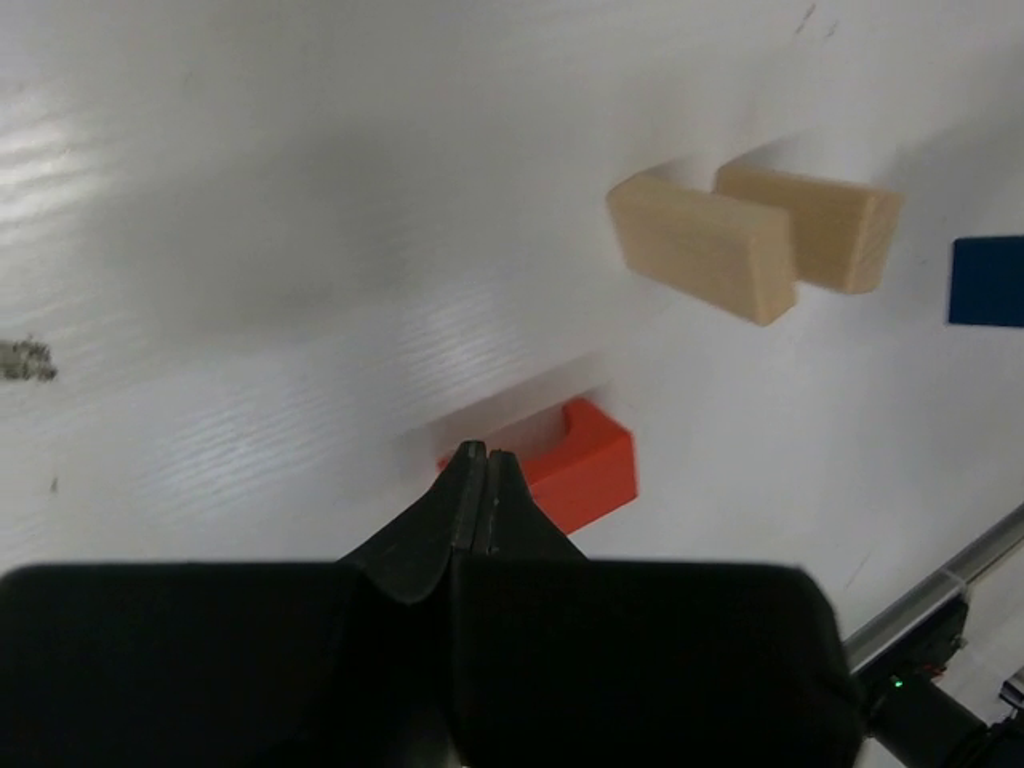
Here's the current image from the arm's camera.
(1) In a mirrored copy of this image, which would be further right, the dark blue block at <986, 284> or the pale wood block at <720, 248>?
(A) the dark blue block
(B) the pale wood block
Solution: (B) the pale wood block
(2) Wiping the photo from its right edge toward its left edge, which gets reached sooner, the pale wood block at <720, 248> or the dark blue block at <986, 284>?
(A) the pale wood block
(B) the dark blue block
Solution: (B) the dark blue block
